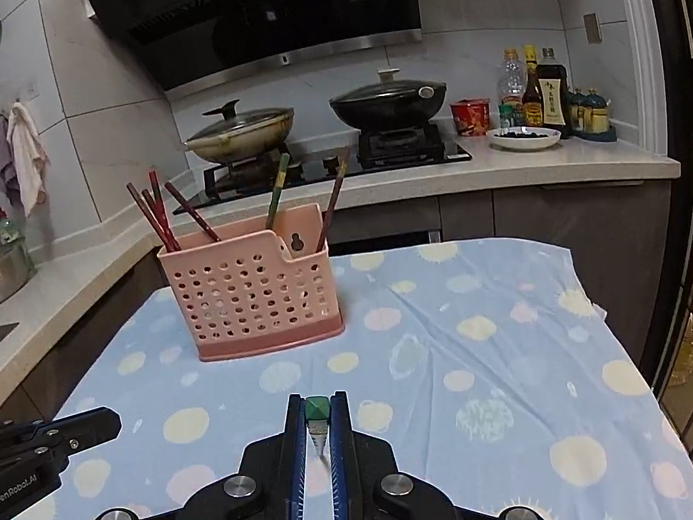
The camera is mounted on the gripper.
1. Splitting the photo down the middle, which half would be safe to throw away if the red chopstick seen at <207, 228> is needed, right or left?
right
2. To centre the red chopstick seen at <207, 228> in the photo, should the red chopstick seen at <207, 228> be slid left or right, as seen from the camera?
right
